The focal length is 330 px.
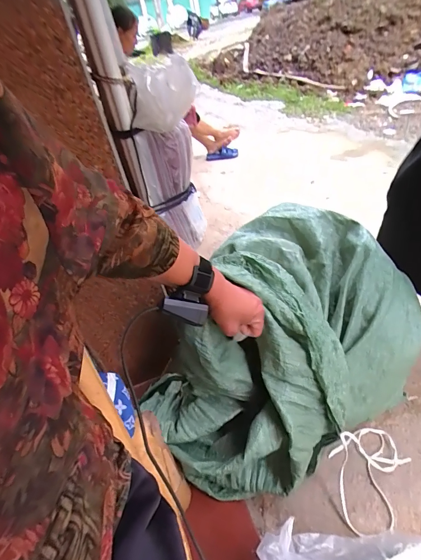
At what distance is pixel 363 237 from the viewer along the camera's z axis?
2.435ft

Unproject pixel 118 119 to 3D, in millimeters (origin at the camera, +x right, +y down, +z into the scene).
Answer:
(-182, -321, 663)

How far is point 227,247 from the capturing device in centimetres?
74.9

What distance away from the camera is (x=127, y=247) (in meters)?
0.382

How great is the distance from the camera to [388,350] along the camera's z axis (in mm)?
644

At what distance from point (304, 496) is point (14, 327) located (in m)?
0.744

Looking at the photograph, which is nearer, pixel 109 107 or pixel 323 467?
pixel 109 107

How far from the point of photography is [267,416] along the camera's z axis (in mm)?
603

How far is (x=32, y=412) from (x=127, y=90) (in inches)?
26.87

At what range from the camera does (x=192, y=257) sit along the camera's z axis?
46.2cm

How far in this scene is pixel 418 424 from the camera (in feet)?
2.637

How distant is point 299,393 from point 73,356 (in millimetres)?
462

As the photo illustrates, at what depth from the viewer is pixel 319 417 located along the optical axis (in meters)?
0.609

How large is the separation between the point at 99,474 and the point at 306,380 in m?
0.404

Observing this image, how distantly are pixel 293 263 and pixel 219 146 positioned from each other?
2336mm

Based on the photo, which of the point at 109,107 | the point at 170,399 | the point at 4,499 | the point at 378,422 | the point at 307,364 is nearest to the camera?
the point at 4,499

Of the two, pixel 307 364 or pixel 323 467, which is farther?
pixel 323 467

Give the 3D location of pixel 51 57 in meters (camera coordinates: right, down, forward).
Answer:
(-0.241, -0.337, 0.504)

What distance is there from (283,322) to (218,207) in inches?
53.69

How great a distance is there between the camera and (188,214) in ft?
2.827

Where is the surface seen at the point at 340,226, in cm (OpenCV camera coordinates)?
(32.0, -13.3, 81.8)

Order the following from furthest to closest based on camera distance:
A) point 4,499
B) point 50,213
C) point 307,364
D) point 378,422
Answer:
1. point 378,422
2. point 307,364
3. point 50,213
4. point 4,499

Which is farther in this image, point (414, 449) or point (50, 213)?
point (414, 449)
